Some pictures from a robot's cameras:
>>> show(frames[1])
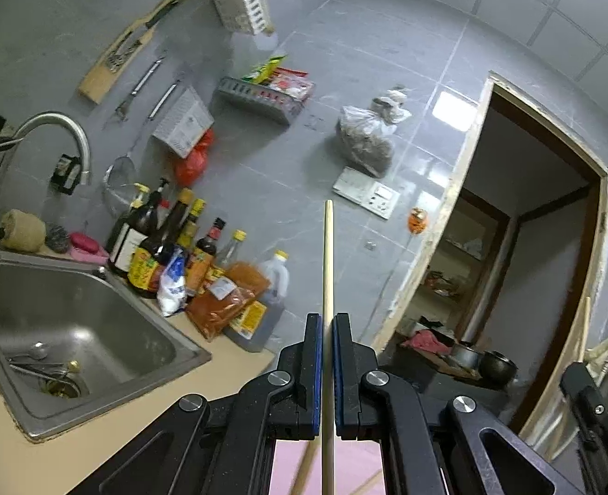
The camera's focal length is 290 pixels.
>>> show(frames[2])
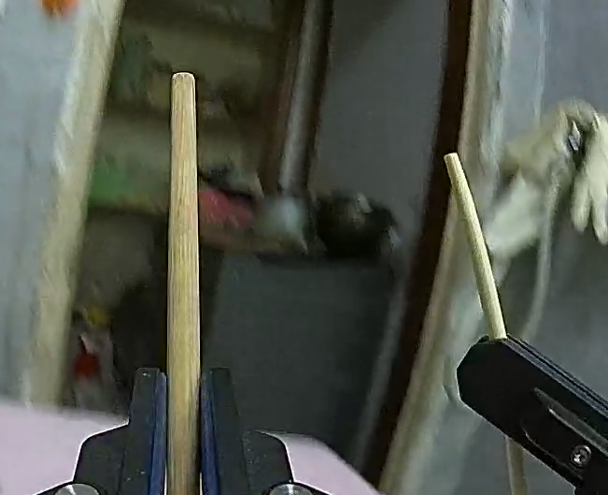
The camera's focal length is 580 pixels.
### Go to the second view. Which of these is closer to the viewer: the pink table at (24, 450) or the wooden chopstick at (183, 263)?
The wooden chopstick.

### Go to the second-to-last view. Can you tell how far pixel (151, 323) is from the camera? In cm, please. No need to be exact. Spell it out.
Forty-nine centimetres.

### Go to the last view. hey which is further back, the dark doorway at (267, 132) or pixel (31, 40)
The dark doorway at (267, 132).

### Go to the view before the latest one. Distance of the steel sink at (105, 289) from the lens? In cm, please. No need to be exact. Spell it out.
Fifty-one centimetres.

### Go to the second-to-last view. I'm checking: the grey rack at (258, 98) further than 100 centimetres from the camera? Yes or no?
No.

